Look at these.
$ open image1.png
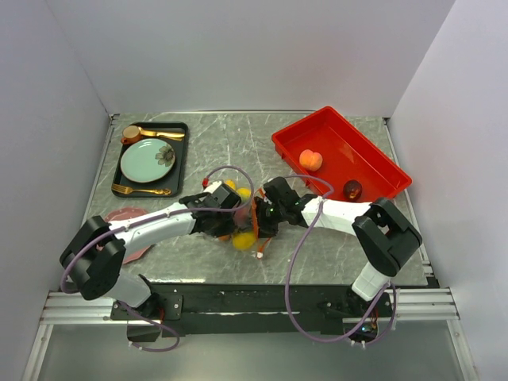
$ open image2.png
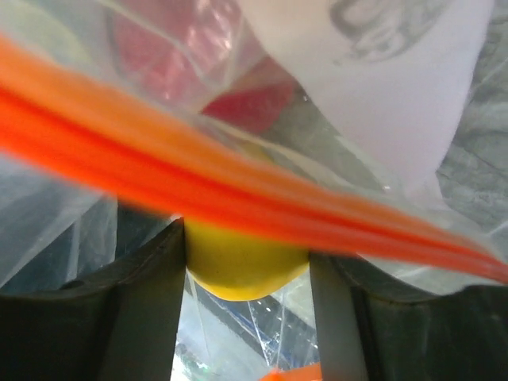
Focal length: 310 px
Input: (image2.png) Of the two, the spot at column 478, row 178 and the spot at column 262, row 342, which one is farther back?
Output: spot at column 262, row 342
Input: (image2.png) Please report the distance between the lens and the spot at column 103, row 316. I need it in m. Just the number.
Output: 0.063
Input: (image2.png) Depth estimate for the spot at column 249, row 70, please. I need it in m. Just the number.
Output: 0.134
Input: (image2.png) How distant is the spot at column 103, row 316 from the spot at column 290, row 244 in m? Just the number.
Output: 0.077
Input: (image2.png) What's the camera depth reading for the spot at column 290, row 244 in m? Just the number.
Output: 0.126
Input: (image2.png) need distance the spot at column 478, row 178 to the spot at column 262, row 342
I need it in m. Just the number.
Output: 0.301
